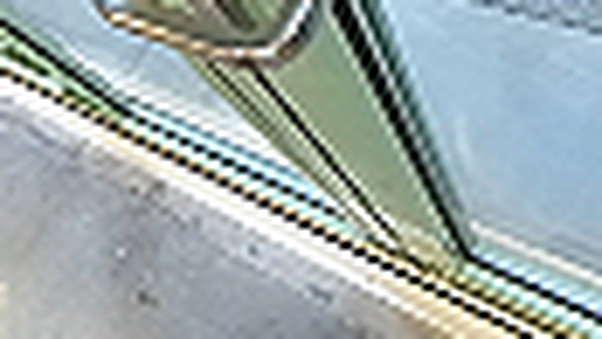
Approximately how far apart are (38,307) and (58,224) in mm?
223

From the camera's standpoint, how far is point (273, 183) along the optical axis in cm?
138.4

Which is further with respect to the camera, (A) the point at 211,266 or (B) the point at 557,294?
(A) the point at 211,266

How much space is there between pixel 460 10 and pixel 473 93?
0.169 meters

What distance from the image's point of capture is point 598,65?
40.87 inches

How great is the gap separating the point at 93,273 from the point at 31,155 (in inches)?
17.78

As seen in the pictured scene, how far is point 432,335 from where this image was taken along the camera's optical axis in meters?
1.217

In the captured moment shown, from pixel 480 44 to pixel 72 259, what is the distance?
3.701ft

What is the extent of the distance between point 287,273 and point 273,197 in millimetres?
173

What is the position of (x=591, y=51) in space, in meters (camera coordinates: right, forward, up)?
(0.476, 1.048, 0.193)

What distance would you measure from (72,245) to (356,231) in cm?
78.8

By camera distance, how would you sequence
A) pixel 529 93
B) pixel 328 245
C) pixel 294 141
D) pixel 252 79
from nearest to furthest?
pixel 252 79 < pixel 294 141 < pixel 529 93 < pixel 328 245

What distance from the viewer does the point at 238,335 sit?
136.0 centimetres

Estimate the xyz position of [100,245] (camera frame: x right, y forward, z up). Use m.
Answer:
(-0.514, 1.581, -0.196)

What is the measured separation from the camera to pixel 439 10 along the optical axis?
1.104 metres

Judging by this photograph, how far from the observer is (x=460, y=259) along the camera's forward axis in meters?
0.983

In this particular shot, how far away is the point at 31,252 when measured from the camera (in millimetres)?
1656

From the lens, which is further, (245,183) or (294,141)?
(245,183)

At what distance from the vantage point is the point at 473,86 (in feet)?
3.392

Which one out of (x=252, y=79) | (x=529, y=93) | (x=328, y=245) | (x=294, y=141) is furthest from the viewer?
(x=328, y=245)

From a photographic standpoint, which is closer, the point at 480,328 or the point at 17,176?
the point at 480,328

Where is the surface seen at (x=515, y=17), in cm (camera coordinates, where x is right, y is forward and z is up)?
(36.4, 108.7, 25.9)

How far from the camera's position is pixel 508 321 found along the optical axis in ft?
3.823
